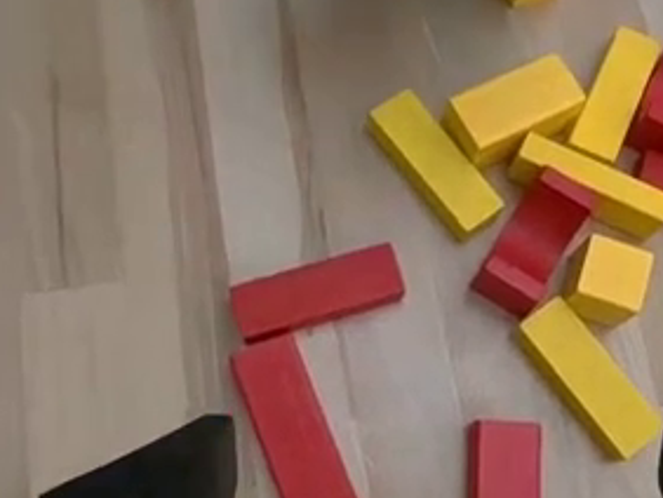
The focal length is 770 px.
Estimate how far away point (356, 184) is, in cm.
36.8
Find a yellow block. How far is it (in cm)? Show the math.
Pixel: (574, 362)
Edge pixels: (533, 312), (642, 445)
Size in the image = √((642 − 533)² + (445 − 312)²) = 172 px
Physical size ≈ 7.5 cm
Depth = focal length × physical size / size in the image = 770 × 7.5 / 172 = 33.6 cm
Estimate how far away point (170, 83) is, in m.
0.373
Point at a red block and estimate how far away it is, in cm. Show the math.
Pixel: (306, 468)
Edge pixels: (265, 454), (329, 431)
Size in the image = √((329 − 265)² + (454 − 431)²) = 68 px
Physical size ≈ 2.8 cm
Depth = focal length × physical size / size in the image = 770 × 2.8 / 68 = 31.7 cm
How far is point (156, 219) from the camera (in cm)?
35.5
